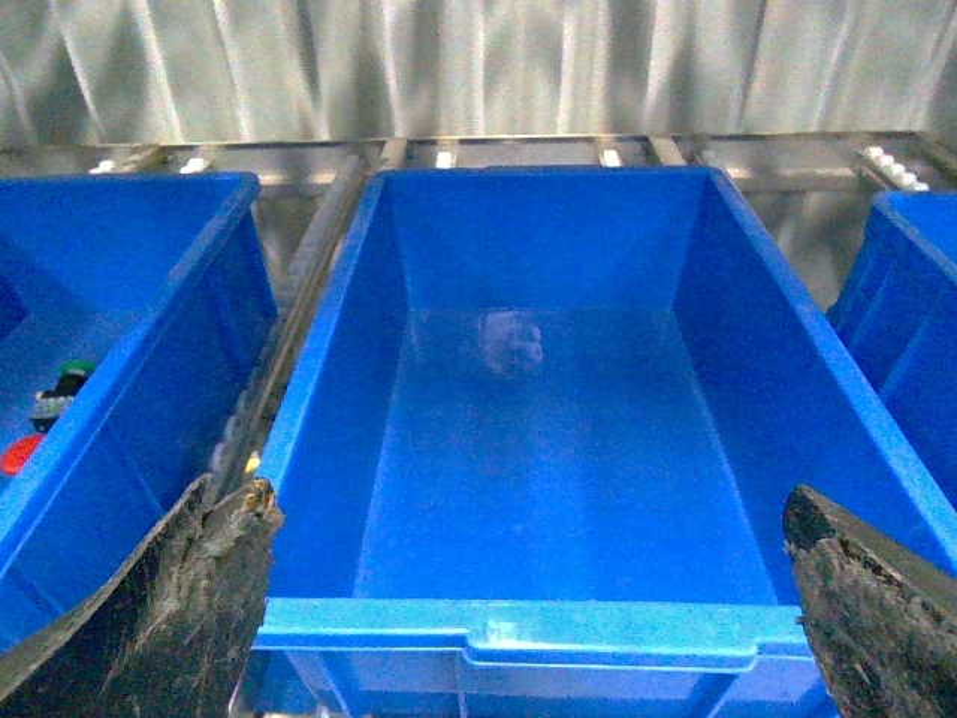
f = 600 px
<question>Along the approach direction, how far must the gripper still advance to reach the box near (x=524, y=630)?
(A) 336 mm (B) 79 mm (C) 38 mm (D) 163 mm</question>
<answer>(B)</answer>
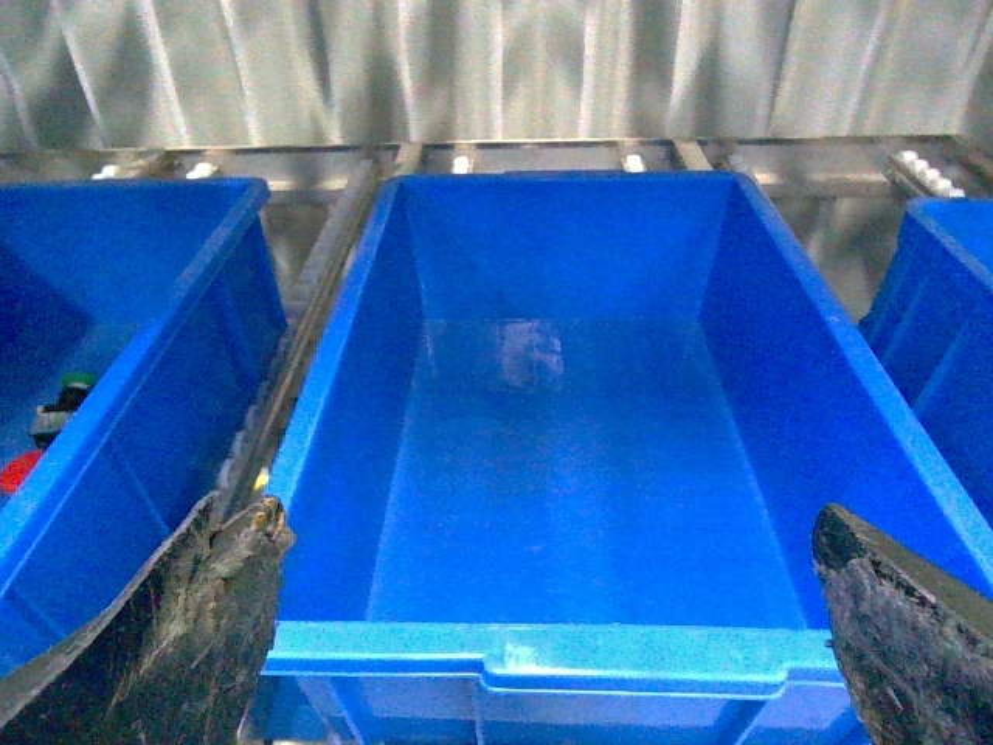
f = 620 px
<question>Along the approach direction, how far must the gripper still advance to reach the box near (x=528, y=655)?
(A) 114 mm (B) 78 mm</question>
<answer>(B)</answer>
